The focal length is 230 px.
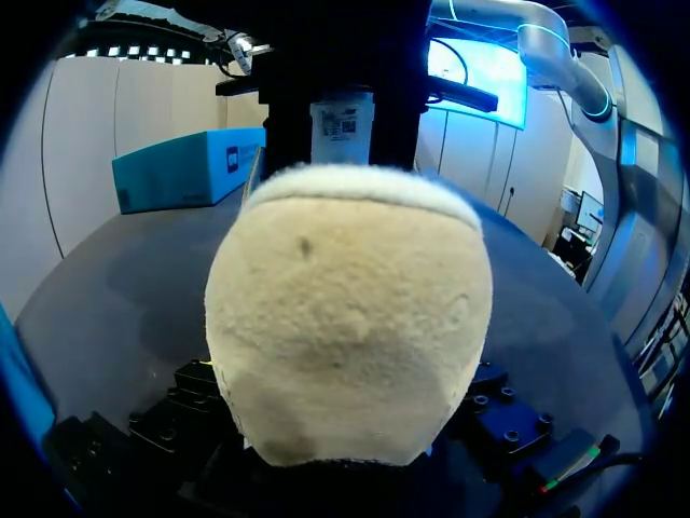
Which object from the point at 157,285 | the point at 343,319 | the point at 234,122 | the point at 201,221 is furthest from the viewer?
the point at 234,122

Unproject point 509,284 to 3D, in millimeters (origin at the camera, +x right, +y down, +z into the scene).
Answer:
(200, 24, 220)

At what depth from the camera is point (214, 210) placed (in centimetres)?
34.4

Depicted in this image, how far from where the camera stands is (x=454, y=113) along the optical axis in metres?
1.594

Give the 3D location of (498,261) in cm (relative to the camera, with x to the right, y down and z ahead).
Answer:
(21.7, -0.3, 26.4)

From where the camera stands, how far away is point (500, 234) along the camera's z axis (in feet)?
1.149

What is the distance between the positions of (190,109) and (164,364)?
2800 millimetres

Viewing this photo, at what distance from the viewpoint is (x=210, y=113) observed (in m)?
1.900

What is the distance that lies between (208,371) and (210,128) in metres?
2.958

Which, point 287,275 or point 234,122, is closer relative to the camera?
point 287,275

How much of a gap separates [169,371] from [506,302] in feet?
0.986

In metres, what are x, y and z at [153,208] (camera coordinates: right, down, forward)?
(-0.404, -0.118, 0.352)

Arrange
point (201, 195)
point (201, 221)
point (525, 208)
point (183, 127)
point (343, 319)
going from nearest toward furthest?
point (343, 319) → point (201, 221) → point (201, 195) → point (183, 127) → point (525, 208)

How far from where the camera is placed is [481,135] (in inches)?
60.17

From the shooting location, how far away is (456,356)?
0.156ft

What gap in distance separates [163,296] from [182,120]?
8.718ft

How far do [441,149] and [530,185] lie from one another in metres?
1.148

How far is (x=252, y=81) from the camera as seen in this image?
75mm

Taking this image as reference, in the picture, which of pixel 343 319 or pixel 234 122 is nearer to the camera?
pixel 343 319

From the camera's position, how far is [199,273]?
0.652 feet

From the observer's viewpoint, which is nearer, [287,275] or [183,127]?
[287,275]

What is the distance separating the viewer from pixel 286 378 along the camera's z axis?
44mm

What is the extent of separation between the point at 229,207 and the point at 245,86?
0.318m
